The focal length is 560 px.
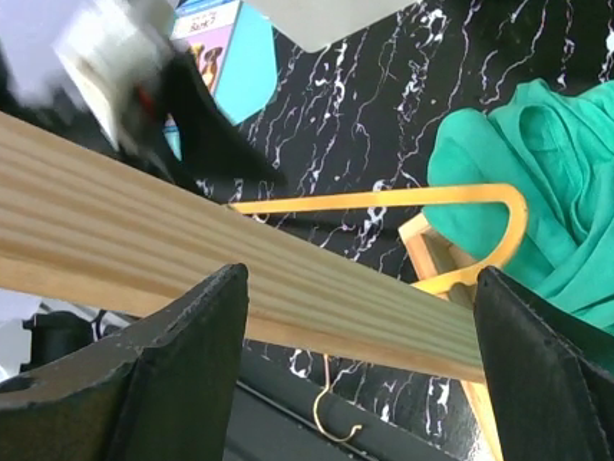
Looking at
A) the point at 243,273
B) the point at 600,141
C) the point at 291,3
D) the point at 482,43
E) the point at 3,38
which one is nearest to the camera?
the point at 243,273

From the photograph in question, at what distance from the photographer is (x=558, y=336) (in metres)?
0.090

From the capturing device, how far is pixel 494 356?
124 mm

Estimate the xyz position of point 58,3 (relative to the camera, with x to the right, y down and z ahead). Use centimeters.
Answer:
(-36.5, -33.4, 84.3)

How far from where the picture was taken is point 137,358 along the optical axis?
89 mm

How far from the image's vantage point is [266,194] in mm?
649

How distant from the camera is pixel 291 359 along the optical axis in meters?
0.558

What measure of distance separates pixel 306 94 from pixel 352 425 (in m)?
0.370

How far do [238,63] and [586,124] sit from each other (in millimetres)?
520

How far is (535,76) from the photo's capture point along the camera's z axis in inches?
18.37

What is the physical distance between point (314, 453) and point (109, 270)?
0.398m

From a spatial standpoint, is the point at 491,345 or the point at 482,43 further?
the point at 482,43

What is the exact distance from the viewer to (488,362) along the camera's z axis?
13.1cm

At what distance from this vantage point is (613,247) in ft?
1.037

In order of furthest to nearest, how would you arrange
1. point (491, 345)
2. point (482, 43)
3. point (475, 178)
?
point (482, 43), point (475, 178), point (491, 345)

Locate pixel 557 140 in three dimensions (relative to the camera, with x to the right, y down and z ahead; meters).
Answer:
(0.169, -0.061, 0.362)

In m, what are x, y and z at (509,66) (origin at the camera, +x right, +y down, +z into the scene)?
(0.184, -0.148, 0.487)

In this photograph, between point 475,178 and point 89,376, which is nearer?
point 89,376

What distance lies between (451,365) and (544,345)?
0.232 m

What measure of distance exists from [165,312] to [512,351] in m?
0.068

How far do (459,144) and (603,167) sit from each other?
10.2 cm

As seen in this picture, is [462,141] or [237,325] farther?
[462,141]

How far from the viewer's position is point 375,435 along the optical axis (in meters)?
0.475
